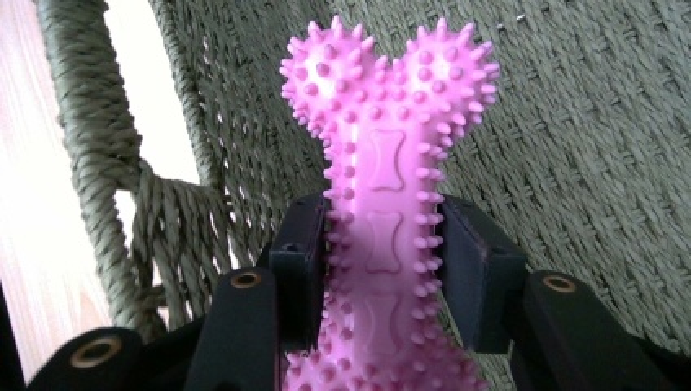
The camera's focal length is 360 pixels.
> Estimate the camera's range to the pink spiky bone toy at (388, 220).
About 7.4 centimeters.
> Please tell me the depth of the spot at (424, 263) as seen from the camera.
About 7.5 centimeters.
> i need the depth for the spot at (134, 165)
About 9.1 centimeters.
